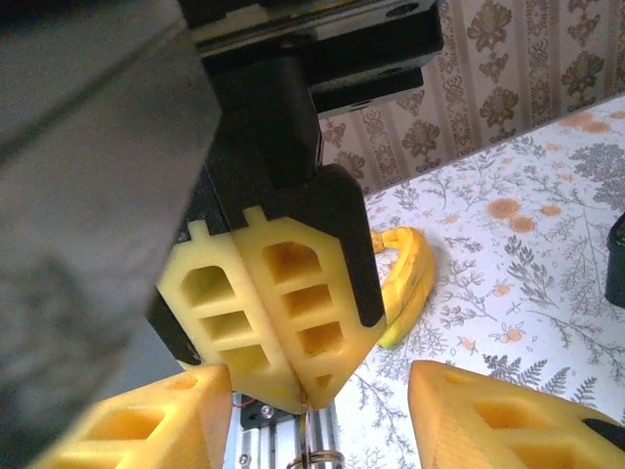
Based on this photo, what's the distance between the surface at column 375, row 165 and the surface at column 349, row 423? Report lengths in millimetres.
Around 463 mm.
As seen in the photo, which lies farther from the camera: the surface at column 375, row 165 or the surface at column 436, row 47?
My answer is the surface at column 375, row 165.
The surface at column 171, row 286 is how far from the surface at column 436, row 47? Report lengths in millimetres.
The distance is about 80 mm.
Compare the depth of the surface at column 284, row 285 and the surface at column 349, row 423. Which is farther?
The surface at column 349, row 423 sits farther back.
